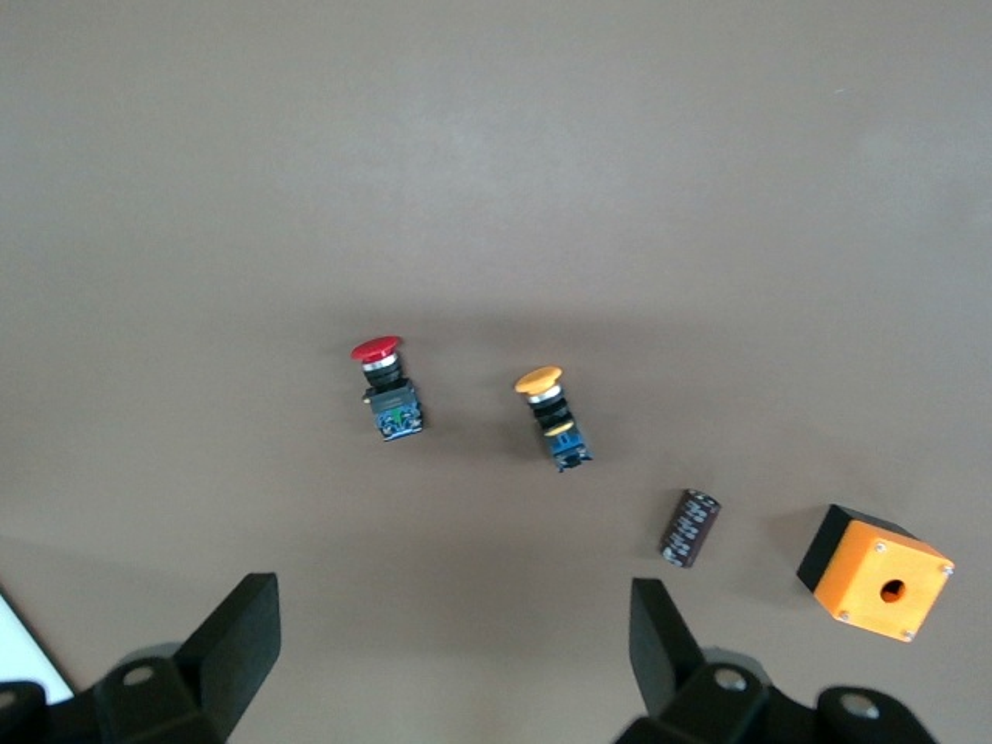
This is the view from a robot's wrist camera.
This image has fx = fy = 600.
the orange box depth (from camera)	47.4 centimeters
dist the orange-capped button at pixel 551,411 to the red-capped button at pixel 385,385	13.2 centimeters
the small black capacitor physical width	3.2 centimeters
the small black capacitor length	6.7 centimeters
measured depth of the small black capacitor	50.2 centimeters
spatial distance the small black capacitor at pixel 692,527 to the orange box at pixel 876,571	14.5 centimeters
